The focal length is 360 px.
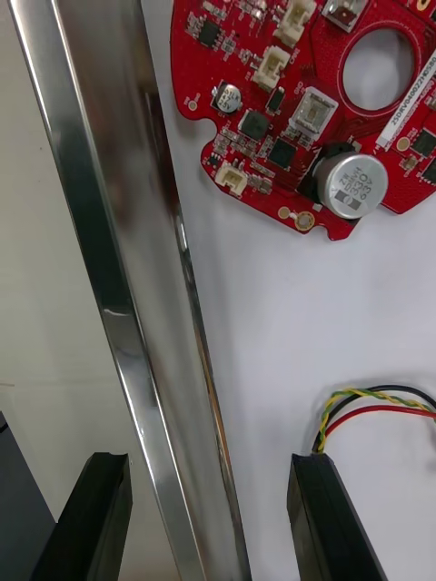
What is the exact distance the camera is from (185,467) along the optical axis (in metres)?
0.127

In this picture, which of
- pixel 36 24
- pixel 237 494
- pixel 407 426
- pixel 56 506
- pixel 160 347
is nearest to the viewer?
pixel 36 24

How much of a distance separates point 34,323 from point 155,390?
69 mm

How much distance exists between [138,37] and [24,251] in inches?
3.28

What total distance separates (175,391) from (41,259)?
0.071 m

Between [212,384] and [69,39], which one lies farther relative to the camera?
[212,384]

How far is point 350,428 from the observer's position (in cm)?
14.2

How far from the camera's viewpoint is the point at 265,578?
185 millimetres

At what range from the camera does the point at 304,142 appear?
0.098 meters

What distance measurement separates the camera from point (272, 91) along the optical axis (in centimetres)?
9.3

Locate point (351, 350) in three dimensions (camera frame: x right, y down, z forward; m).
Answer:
(0.051, 0.022, 0.129)

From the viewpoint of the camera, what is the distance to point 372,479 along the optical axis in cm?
15.0

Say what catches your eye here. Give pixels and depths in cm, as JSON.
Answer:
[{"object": "round red circuit board", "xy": [291, 101], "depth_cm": 9.4}]

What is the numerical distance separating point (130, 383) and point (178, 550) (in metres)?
0.080

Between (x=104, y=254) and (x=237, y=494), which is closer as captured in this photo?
(x=104, y=254)

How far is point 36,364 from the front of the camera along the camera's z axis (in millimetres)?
156

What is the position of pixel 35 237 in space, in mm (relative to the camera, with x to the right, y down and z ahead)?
(-65, -20, 132)

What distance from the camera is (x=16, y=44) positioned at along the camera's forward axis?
0.108 meters
